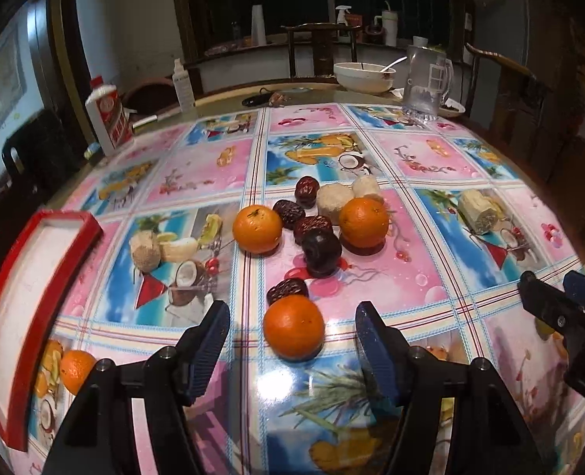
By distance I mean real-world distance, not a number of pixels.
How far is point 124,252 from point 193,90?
5.024 feet

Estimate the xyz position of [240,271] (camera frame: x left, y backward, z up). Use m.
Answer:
(0.038, -0.170, -0.024)

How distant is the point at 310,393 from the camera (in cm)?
11.1

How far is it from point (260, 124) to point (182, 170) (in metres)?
0.16

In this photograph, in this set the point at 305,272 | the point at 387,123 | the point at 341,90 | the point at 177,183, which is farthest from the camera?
the point at 341,90

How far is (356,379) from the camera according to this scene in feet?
0.37

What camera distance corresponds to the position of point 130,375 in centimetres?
5.6

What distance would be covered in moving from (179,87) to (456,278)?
0.71 m

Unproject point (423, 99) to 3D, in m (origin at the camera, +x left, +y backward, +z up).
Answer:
(-0.254, -0.360, 0.269)

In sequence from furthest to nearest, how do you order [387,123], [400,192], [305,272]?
[387,123]
[400,192]
[305,272]

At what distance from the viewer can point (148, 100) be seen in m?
1.25

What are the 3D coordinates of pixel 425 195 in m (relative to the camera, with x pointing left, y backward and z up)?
(-0.134, -0.215, 0.043)

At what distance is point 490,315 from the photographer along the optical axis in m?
0.12

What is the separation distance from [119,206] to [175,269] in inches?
6.27

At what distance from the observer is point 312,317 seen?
11.8cm

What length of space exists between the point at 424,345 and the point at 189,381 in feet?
0.43

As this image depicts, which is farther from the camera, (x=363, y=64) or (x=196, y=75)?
(x=196, y=75)

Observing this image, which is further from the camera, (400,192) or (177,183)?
(177,183)

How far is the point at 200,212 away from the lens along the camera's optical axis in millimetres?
219

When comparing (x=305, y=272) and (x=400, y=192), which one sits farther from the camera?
(x=400, y=192)

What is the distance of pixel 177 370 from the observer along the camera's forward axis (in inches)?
2.44

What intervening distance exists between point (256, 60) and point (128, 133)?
114.0cm

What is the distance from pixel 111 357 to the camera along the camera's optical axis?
122 mm
